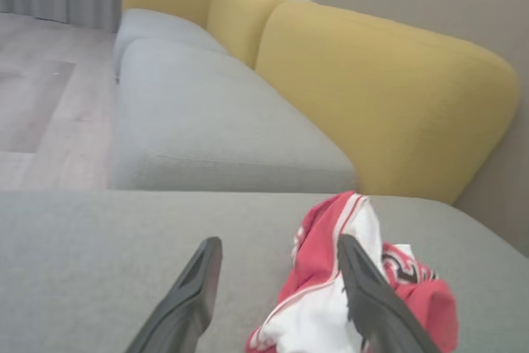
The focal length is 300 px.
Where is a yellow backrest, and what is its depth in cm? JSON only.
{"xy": [401, 88], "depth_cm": 73.0}
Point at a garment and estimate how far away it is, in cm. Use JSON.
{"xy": [303, 347], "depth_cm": 17.3}
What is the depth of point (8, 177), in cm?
87.6
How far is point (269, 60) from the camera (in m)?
1.382
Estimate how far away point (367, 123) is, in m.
0.820
